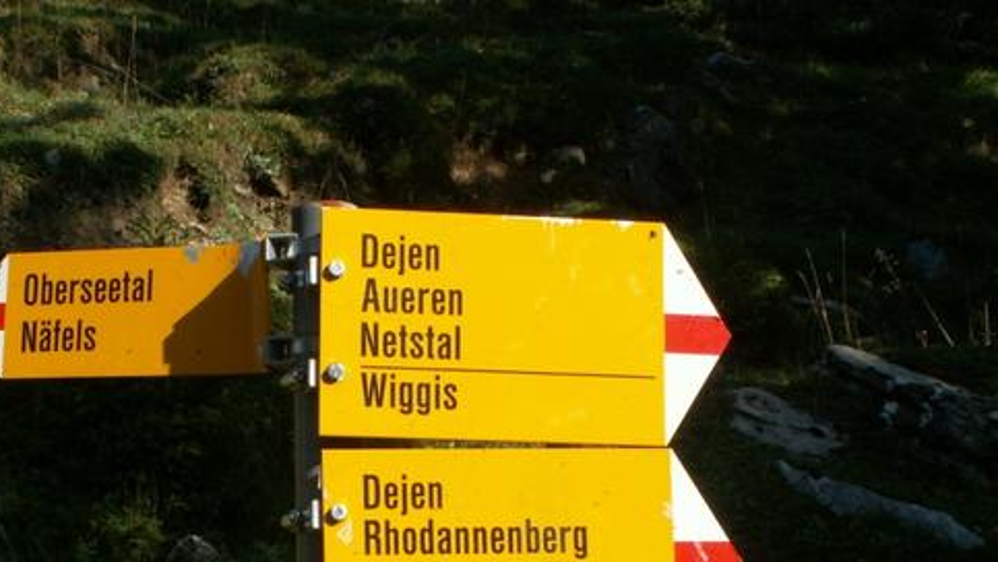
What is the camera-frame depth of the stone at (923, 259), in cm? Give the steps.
Opposite edges: (904, 260), (948, 260)
Actual size parallel to the image plane: about 16.3 cm
Size in pixels = 948 - 904 = 44 px
Focal length: about 2140 px
Distance from the camera = focal length * actual size / size in pixels = 2140 * 16.3 / 44 = 792.8 cm
